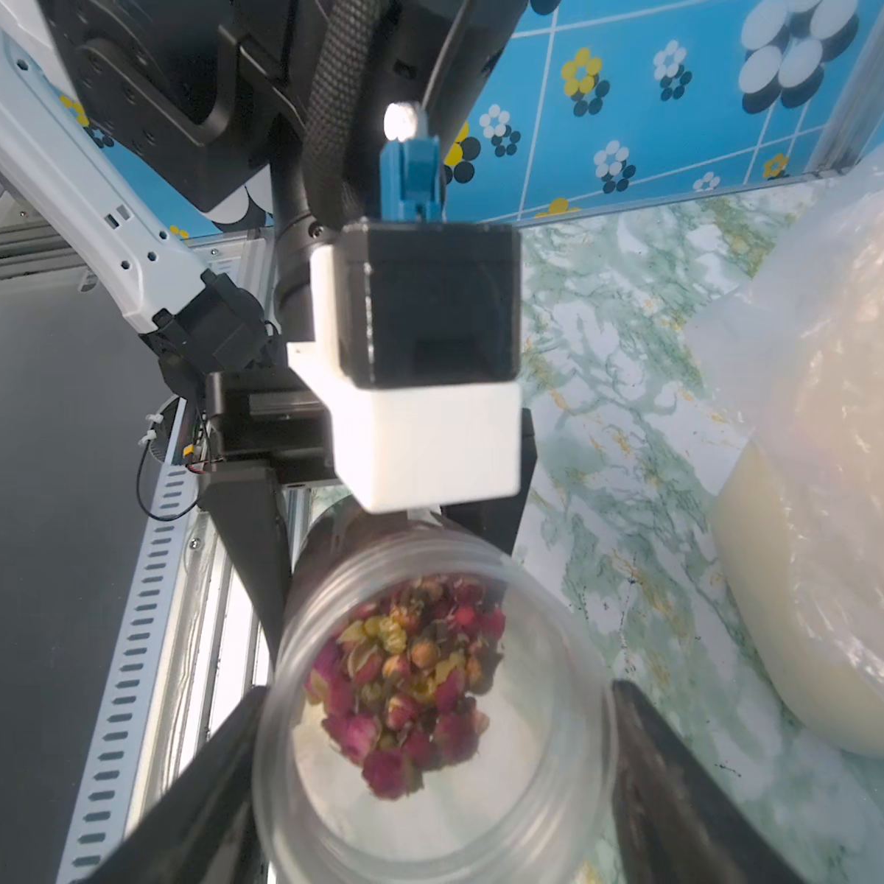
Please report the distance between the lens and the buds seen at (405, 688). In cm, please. 12.1 cm
